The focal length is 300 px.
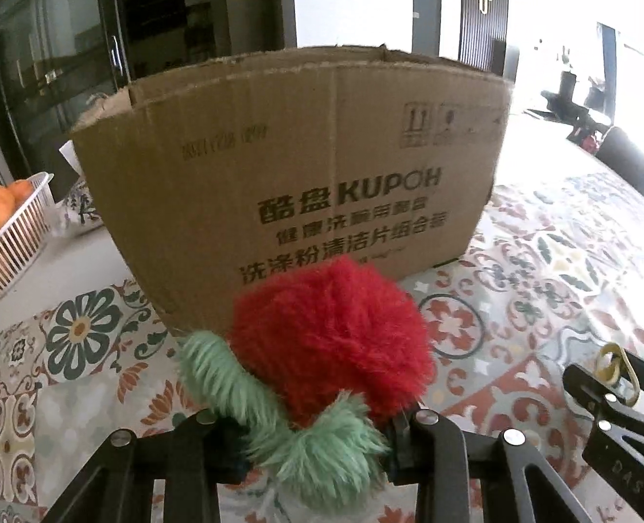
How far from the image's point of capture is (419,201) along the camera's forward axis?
0.547 ft

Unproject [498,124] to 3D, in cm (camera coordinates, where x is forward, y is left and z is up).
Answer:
(14.7, -10.8, 8.6)

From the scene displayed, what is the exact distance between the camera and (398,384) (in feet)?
0.248

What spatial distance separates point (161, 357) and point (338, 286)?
155mm

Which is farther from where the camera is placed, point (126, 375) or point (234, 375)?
point (126, 375)

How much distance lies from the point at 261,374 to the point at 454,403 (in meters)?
0.130

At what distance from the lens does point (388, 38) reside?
3.707 ft

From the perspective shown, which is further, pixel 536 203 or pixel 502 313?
pixel 536 203

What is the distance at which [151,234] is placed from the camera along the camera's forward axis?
0.113 metres

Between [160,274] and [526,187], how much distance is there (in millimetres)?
439

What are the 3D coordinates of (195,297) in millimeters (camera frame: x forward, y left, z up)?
(146, 66, -18)

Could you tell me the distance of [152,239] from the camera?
0.115 m

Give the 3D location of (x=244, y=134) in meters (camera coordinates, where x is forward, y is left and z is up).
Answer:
(0.104, 0.029, 0.049)

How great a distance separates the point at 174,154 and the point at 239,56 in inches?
6.19

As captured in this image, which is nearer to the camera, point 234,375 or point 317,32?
point 234,375

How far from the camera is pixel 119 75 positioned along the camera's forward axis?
0.877 m

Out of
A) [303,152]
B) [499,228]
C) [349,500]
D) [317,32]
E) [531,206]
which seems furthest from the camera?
[317,32]

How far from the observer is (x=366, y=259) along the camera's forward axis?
183mm

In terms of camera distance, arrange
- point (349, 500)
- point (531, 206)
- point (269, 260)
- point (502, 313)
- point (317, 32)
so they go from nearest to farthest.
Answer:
point (349, 500), point (269, 260), point (502, 313), point (531, 206), point (317, 32)

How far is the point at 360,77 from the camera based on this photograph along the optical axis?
0.104 metres

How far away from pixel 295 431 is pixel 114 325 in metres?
0.202

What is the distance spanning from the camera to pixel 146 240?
0.374ft

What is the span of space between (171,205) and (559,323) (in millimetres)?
272
